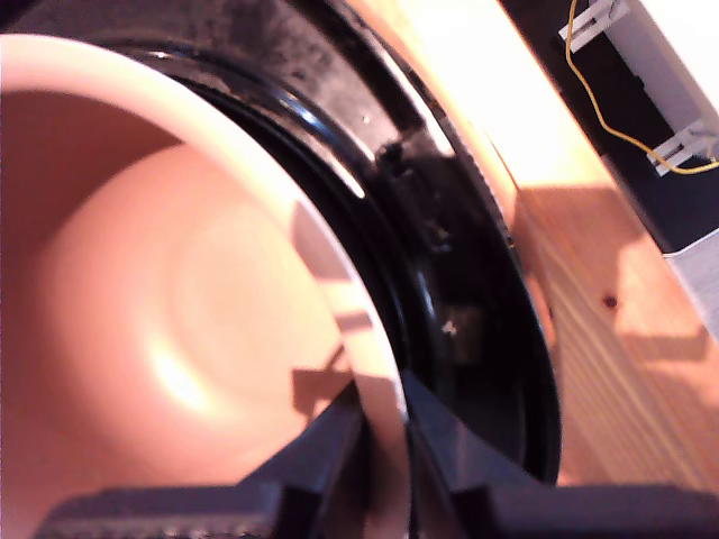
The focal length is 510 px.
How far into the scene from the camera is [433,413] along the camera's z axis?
10.4cm

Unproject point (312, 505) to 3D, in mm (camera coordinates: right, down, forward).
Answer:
(-7, 34, 73)

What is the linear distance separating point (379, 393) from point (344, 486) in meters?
0.020

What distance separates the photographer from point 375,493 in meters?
0.111

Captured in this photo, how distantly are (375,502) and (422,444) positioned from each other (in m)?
0.027

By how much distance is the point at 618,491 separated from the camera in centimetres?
5.6

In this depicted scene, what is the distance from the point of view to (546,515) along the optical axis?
0.175 feet

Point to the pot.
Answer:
(180, 292)

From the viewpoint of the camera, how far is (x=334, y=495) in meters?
0.083

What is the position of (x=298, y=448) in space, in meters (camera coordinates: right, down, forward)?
(-0.012, 0.033, 0.091)

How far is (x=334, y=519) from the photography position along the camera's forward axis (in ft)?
0.275

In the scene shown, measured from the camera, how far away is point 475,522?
0.207 ft

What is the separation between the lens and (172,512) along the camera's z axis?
0.183 ft
